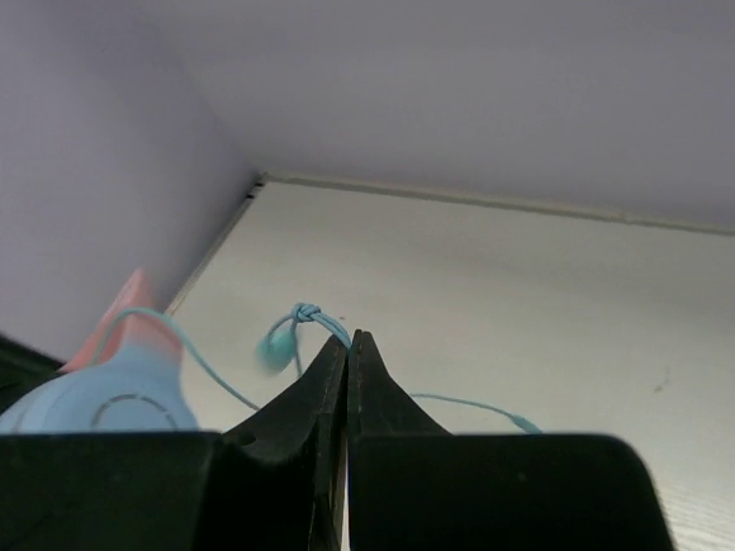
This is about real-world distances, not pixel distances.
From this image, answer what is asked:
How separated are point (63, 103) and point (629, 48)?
2.158 ft

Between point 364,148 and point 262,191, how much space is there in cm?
24.3

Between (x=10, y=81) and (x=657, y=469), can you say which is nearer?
(x=657, y=469)

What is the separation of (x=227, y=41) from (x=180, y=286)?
396 millimetres

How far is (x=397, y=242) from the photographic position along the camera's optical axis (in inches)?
26.94

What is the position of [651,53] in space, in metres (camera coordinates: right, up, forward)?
(0.242, 0.189, 0.422)

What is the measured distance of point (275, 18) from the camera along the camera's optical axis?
577 mm

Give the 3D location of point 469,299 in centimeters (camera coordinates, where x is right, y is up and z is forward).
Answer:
(12.0, -2.8, 58.8)

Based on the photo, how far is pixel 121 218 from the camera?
0.735 m

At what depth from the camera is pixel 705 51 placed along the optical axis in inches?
15.81

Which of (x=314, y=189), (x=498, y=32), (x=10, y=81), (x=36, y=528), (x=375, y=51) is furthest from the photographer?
(x=314, y=189)

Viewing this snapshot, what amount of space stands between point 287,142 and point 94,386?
63.5 cm

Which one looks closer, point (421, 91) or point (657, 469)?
point (657, 469)

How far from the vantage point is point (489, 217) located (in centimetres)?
65.1

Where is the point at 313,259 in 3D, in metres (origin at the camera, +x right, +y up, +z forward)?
(-0.078, 0.024, 0.726)

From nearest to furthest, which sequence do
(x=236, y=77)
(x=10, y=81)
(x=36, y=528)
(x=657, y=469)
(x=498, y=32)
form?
1. (x=36, y=528)
2. (x=657, y=469)
3. (x=498, y=32)
4. (x=10, y=81)
5. (x=236, y=77)

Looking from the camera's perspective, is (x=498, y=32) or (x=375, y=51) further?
(x=375, y=51)

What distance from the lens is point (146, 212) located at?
76.7cm

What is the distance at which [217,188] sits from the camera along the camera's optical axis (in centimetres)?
86.6

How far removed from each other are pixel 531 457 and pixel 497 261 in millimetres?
592

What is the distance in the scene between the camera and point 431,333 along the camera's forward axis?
57.9 cm

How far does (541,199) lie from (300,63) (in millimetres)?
345

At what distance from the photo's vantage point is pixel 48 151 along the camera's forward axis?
2.109 ft
